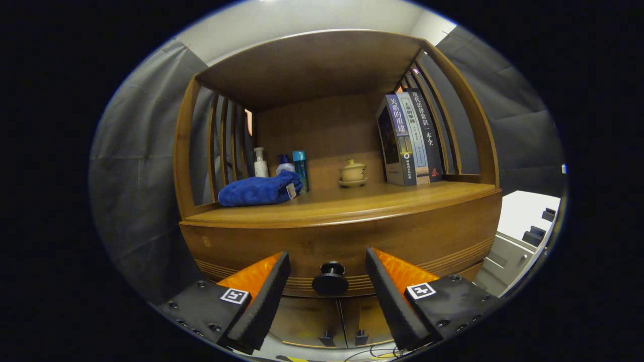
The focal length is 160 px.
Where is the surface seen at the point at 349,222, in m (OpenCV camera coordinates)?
(0.026, 0.046, 0.182)

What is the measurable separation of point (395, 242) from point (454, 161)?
25.3 centimetres

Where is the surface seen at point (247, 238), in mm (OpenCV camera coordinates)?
(-109, 81, 199)

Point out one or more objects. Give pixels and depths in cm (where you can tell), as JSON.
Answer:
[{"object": "round dark knob", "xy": [329, 278]}, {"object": "countertop", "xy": [352, 201]}, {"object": "drawer", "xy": [342, 239], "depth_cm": 18.4}]

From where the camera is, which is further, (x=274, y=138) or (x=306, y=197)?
(x=274, y=138)

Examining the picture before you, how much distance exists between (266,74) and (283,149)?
0.308 meters

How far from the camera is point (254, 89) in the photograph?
0.380m

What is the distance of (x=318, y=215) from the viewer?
0.196 meters

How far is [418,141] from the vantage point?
1.049ft

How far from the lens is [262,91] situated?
15.82 inches

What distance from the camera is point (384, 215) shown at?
17.9 cm

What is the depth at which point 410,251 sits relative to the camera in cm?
17.6

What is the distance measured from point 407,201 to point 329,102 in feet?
1.687

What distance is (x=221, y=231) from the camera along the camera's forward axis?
204mm

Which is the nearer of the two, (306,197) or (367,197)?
(367,197)

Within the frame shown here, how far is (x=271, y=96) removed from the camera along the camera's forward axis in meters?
0.453

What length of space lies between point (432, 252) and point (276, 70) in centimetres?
54.6

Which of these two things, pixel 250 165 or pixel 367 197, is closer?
pixel 367 197
